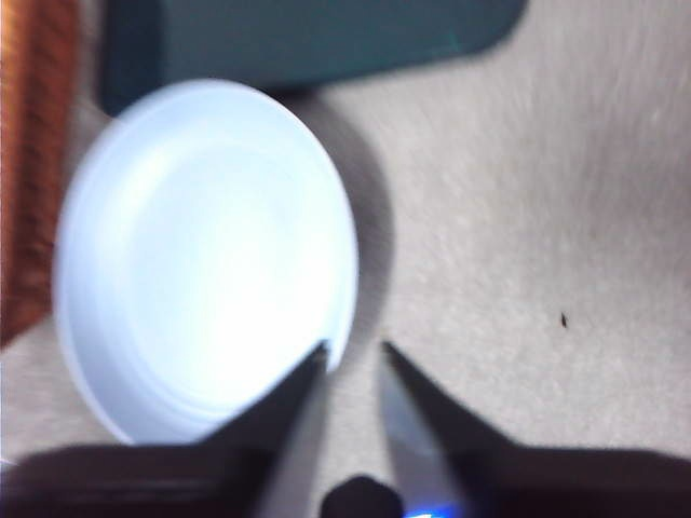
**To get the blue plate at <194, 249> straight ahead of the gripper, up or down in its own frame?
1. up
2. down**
2.

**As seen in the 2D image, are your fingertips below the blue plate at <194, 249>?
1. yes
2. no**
1.

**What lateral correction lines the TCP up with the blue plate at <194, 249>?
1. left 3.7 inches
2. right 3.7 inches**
1.

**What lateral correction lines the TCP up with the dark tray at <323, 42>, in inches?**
Left 0.6 inches.

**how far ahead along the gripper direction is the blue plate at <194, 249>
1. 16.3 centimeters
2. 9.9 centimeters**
1.

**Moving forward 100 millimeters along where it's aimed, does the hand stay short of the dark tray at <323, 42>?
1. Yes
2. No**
1.

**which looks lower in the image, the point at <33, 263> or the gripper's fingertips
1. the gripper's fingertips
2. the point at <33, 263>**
1.

